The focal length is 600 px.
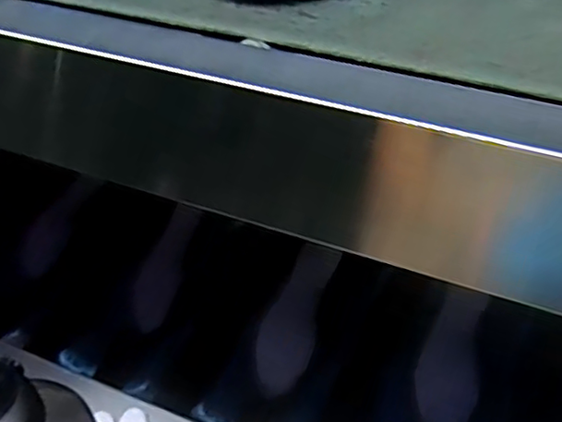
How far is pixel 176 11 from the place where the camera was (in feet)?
1.256

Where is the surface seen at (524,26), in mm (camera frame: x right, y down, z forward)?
(150, -113, 348)

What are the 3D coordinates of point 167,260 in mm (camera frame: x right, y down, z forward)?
(-139, 63, 781)

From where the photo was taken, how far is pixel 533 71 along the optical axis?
0.305 m

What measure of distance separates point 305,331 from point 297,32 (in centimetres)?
42.9

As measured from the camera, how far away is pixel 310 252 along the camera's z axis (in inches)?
28.97

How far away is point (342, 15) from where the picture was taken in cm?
36.9

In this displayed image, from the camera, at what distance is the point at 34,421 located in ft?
1.397

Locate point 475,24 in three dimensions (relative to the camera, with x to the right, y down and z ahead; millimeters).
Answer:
(121, -115, 352)

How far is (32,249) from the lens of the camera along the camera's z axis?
833mm

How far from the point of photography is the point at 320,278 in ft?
2.377

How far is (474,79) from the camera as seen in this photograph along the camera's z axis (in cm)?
30.5

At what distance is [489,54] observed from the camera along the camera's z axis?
32.3 centimetres

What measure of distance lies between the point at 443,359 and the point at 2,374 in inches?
17.15

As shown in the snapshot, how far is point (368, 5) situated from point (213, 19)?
0.100 m
